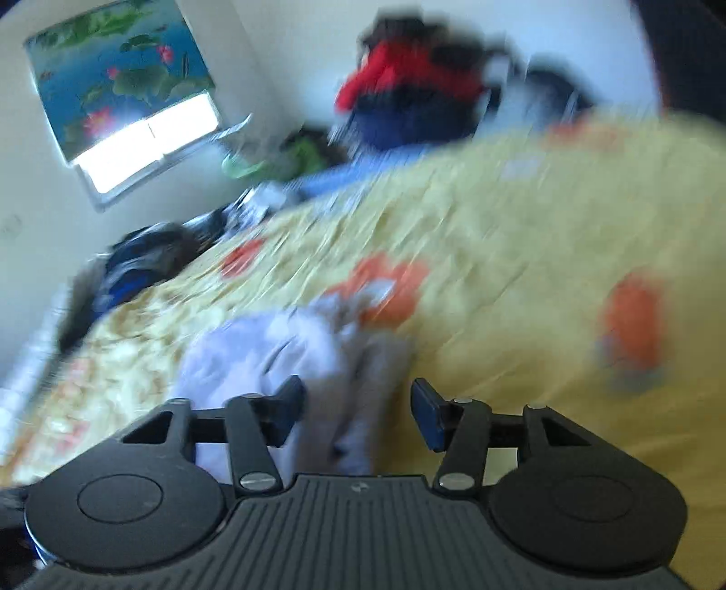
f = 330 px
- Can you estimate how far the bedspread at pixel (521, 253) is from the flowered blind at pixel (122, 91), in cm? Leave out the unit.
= 248.1
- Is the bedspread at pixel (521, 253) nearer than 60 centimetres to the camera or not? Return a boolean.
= true
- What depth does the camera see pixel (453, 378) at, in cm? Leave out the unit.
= 17.6
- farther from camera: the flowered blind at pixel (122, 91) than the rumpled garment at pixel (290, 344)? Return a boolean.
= true
